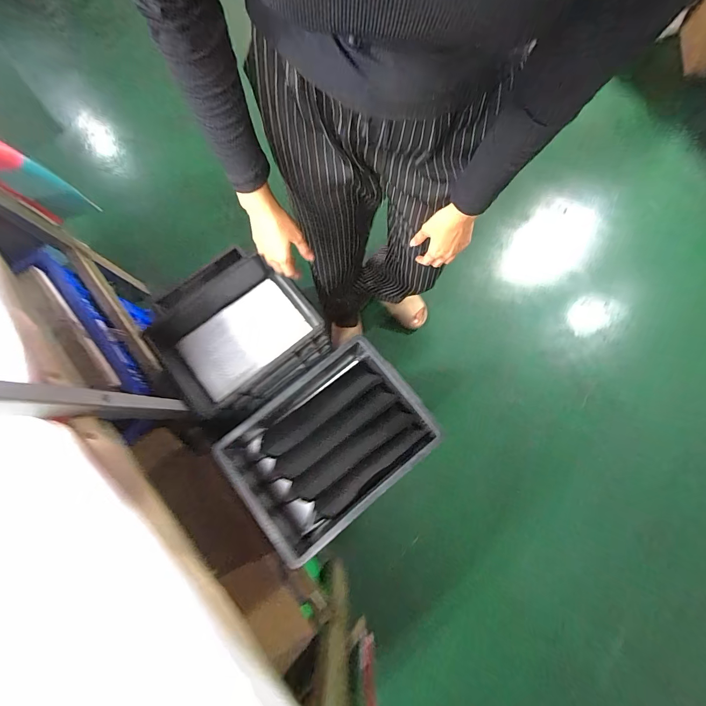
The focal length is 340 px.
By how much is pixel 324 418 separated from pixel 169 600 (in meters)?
0.882

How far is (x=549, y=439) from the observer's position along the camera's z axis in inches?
46.27

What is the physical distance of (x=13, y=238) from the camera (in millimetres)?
753

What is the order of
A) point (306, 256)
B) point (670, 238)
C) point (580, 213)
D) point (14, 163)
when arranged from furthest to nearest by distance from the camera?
point (670, 238) > point (580, 213) > point (14, 163) > point (306, 256)

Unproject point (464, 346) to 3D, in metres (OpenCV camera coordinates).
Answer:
(0.407, -0.023, 1.252)

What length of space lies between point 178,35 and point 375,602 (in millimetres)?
1248

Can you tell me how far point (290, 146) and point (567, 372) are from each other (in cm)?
115.7

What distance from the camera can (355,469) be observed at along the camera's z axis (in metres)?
0.623

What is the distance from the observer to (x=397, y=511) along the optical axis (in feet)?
3.653

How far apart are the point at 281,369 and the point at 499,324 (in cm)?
84.0

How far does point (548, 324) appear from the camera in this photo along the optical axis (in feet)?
4.135

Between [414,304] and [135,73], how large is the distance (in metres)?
1.359

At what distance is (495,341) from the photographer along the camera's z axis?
1253 millimetres

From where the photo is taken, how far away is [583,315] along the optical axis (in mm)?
1908

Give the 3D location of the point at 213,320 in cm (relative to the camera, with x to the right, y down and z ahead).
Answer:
(-35.3, -8.2, 86.7)

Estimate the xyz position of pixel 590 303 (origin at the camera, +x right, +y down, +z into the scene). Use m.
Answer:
(1.271, -0.263, 1.836)

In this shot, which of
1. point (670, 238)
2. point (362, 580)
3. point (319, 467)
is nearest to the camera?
point (319, 467)

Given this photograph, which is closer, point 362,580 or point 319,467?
point 319,467

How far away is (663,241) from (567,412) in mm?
1107

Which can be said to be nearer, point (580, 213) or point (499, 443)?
point (499, 443)

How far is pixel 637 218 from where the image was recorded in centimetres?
166.5

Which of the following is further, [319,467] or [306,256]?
[319,467]

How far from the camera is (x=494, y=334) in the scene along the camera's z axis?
49.50 inches
